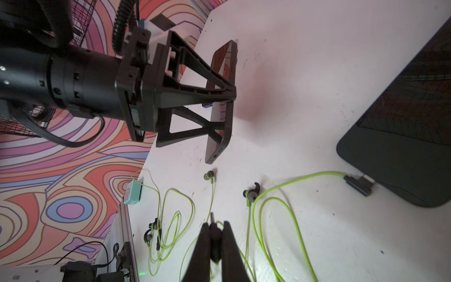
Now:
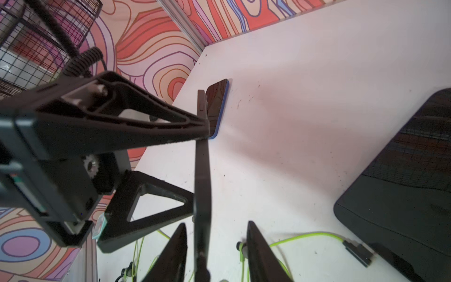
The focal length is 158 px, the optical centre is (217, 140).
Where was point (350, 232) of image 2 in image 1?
[351, 166]
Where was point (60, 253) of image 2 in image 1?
[101, 216]
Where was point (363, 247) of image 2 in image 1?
[364, 178]
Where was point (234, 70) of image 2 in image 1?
[240, 30]
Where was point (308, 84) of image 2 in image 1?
[317, 27]
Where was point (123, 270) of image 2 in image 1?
[150, 224]
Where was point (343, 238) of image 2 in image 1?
[344, 174]
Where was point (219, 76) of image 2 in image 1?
[224, 39]
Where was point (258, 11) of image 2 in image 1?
out of view
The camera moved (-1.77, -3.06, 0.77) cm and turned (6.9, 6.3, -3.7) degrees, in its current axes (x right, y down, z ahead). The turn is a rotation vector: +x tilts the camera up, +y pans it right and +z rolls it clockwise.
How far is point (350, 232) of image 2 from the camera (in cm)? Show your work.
Same point in image 1: (351, 166)
Lens distortion: small, but non-square pixels can throw off triangulation
Depth ~ 14.8 cm
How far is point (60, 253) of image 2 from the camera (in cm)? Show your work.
Same point in image 1: (101, 216)
Lens distortion: small, but non-square pixels can throw off triangulation
Depth ~ 49.6 cm
